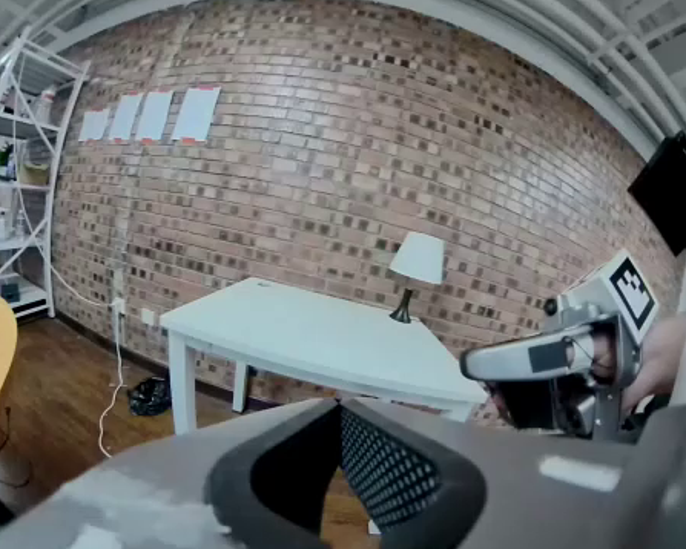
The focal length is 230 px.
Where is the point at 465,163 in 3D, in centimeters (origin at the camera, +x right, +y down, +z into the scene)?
(58.0, -52.6, 97.8)

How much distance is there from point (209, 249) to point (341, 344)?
2.752ft

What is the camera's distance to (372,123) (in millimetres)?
957

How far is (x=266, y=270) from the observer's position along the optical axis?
104.7 cm

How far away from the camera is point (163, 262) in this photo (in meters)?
1.039

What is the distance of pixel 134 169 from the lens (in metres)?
0.963

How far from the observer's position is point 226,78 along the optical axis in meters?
0.910

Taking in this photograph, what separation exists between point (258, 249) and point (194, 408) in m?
0.709

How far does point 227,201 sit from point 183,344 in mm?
746

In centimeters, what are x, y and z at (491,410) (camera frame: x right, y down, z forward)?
(92.5, 82.3, 117.0)

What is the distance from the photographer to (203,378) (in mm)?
1126

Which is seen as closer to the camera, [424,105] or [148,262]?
[424,105]

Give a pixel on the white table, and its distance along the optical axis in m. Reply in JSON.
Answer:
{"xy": [324, 335], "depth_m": 0.627}

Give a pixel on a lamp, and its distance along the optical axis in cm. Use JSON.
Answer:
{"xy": [416, 261], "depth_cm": 85.1}

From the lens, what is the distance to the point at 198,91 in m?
0.911

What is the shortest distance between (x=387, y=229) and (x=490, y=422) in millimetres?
1363

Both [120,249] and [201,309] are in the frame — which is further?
[120,249]

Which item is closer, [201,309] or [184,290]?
[201,309]

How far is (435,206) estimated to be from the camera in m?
1.008
